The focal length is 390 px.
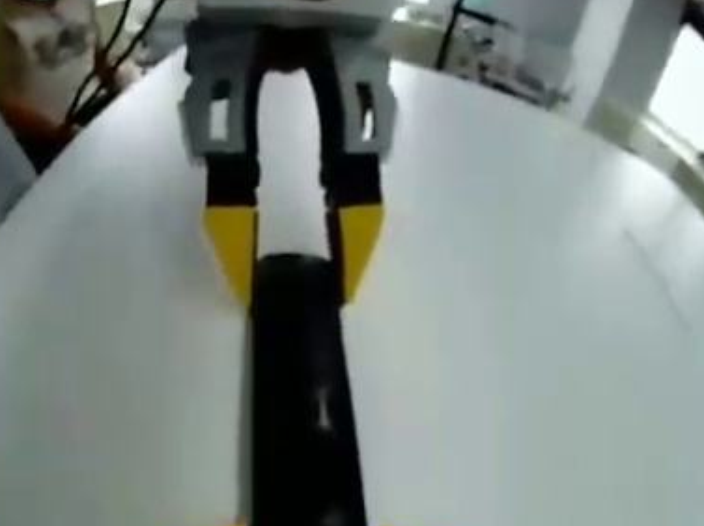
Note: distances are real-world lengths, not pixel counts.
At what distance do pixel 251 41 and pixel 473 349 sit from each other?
0.178 metres

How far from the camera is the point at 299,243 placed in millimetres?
222

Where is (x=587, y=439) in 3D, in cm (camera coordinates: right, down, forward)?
(12.7, 8.4, 16.6)

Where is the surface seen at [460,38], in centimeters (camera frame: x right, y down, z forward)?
(61.2, -125.2, 186.5)

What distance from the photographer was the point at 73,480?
0.332 feet

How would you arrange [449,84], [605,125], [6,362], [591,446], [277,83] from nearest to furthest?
[6,362]
[591,446]
[277,83]
[449,84]
[605,125]

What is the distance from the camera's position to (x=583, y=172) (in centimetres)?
48.0

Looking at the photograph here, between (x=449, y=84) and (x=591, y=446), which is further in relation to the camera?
(x=449, y=84)

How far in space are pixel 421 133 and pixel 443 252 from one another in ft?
0.652

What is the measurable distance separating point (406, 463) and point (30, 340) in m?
0.179

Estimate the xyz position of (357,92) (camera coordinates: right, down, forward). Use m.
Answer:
(0.004, -0.077, 0.166)

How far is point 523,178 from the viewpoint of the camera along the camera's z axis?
38.2cm

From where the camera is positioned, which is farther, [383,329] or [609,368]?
[609,368]

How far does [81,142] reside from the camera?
27.8 cm

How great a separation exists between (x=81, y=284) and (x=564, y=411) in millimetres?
260

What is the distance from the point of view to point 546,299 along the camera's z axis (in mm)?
239

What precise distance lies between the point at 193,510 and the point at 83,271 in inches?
5.47

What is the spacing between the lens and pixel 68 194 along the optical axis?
22.1 cm

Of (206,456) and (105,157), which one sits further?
(105,157)

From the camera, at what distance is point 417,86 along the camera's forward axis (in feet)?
1.816

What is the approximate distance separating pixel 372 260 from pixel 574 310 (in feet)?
0.472

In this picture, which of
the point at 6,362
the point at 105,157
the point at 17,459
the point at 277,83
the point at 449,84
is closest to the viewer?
the point at 17,459

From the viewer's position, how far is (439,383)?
17.2 cm
